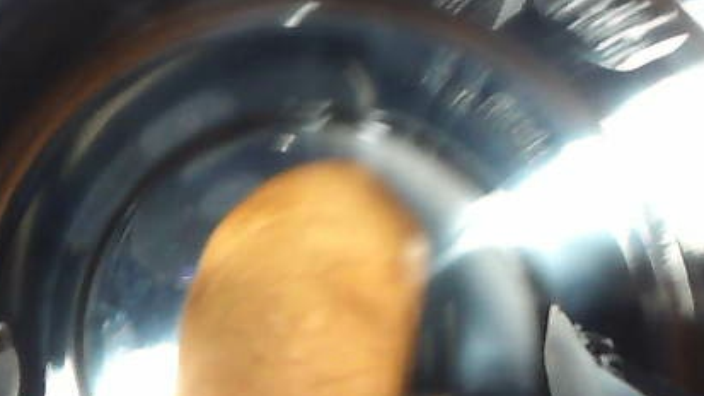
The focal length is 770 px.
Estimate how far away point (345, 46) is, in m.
0.206
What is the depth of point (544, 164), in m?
0.205
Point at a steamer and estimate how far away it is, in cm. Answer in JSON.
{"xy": [583, 12], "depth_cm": 16.9}
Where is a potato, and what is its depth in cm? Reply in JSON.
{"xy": [295, 354], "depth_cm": 16.0}
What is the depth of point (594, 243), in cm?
20.1
